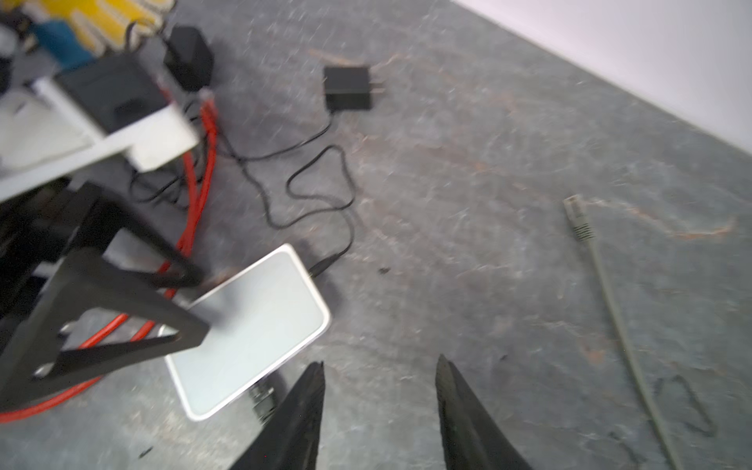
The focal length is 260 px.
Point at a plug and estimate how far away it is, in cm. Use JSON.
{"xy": [189, 57], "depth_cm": 25.5}
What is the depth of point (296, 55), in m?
0.311
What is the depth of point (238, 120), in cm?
27.5
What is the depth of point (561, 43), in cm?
34.3
